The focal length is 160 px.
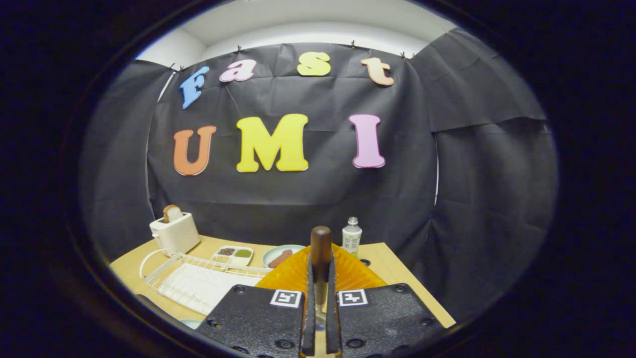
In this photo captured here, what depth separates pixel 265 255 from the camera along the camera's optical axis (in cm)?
50.8

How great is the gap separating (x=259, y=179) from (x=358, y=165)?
0.473 meters

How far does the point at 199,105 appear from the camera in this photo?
0.651 m

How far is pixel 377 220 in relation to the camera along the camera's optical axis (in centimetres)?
75.8

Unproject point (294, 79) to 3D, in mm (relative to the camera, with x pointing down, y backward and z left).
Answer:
(-607, -693, 129)

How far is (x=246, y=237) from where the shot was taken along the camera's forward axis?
72.4cm

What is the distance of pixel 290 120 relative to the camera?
71.7cm

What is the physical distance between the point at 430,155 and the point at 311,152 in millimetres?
656

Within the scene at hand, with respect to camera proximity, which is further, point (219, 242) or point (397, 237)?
point (397, 237)

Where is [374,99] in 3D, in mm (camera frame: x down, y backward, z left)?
(-493, -723, -300)

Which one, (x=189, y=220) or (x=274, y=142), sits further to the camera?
(x=274, y=142)

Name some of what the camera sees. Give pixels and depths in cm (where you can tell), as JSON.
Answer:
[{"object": "counter", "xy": [387, 263], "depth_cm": 47.4}, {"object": "ribbed amber plate", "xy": [347, 274]}, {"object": "dark brown wooden-handled spoon", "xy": [320, 249]}]

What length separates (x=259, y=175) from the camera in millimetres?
724

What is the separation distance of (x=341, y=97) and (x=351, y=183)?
1.649ft

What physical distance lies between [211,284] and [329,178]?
68.7 cm

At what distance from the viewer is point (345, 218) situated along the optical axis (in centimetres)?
75.3

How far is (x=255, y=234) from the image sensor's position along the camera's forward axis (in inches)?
28.65
